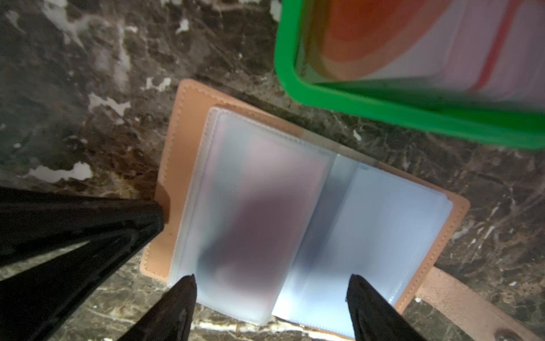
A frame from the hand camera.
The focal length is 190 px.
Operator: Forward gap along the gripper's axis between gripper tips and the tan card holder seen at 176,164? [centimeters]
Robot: 2.7 centimeters
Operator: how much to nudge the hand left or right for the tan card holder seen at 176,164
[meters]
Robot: left: 0.049 meters
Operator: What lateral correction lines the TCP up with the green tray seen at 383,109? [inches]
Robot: right: 1.3 inches
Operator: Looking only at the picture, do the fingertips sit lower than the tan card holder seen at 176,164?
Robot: yes
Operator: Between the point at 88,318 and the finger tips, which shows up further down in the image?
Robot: the point at 88,318
